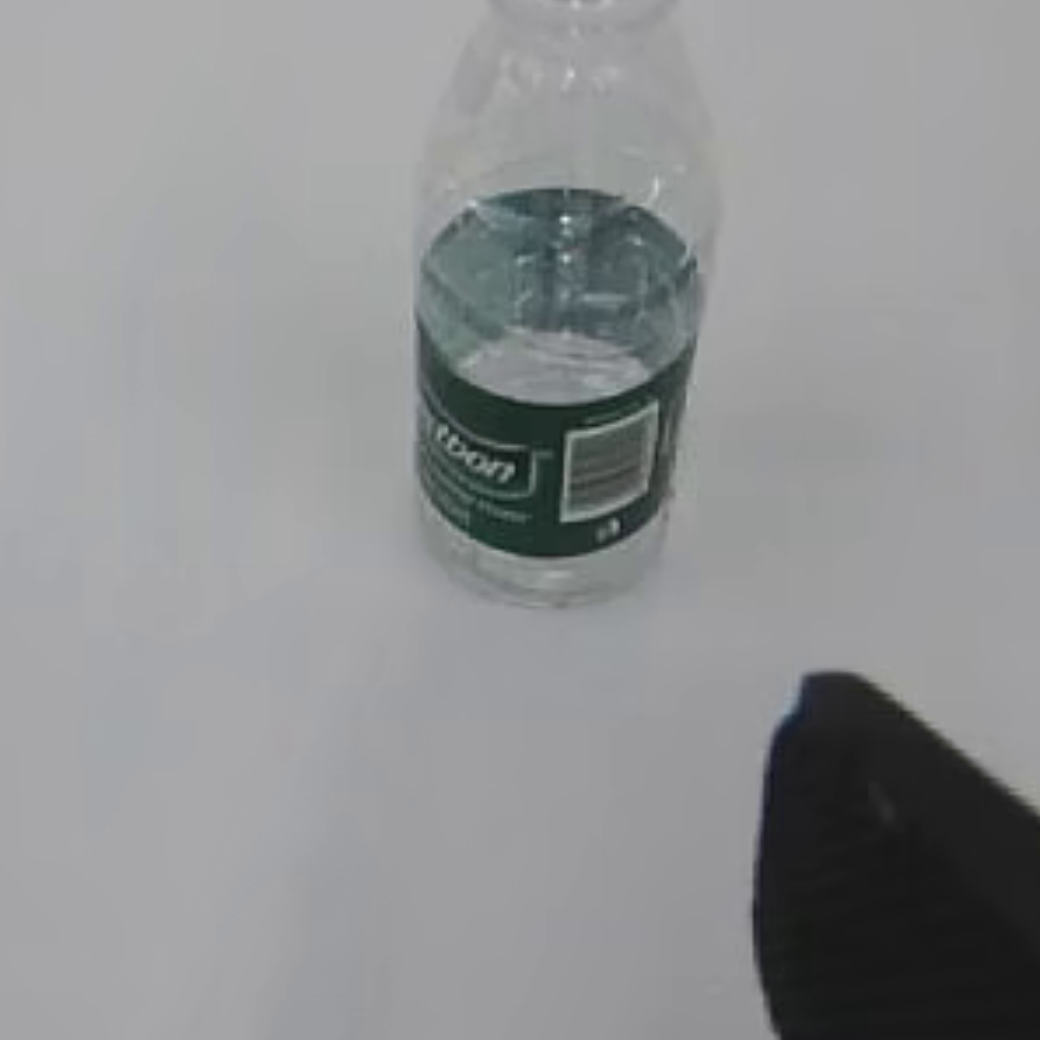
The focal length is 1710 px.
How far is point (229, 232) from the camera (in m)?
0.485
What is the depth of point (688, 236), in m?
0.321
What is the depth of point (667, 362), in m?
0.337
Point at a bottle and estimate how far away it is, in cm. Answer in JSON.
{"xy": [562, 250], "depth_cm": 31.6}
